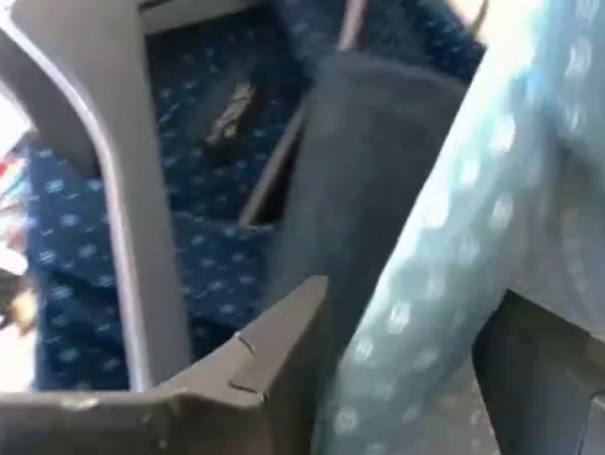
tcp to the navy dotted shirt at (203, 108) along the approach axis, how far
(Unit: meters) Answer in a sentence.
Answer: To be level with the navy dotted shirt at (203, 108), the gripper must still advance 0.157 meters.
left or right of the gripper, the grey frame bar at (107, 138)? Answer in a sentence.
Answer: With respect to the fingers, the grey frame bar at (107, 138) is located on the left.
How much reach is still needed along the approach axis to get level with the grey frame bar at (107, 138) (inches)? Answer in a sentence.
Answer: The gripper's remaining advance to be level with the grey frame bar at (107, 138) is 2.9 inches.
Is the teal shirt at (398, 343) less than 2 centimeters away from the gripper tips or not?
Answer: Nope
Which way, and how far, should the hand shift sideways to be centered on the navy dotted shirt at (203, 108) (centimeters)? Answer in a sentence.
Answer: I need to move sideways to line up with the navy dotted shirt at (203, 108), and the move is 9.2 centimeters to the left.
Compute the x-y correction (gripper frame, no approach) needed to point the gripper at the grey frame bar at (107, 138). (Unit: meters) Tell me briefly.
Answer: You'd move 0.102 meters to the left and 0.023 meters up.
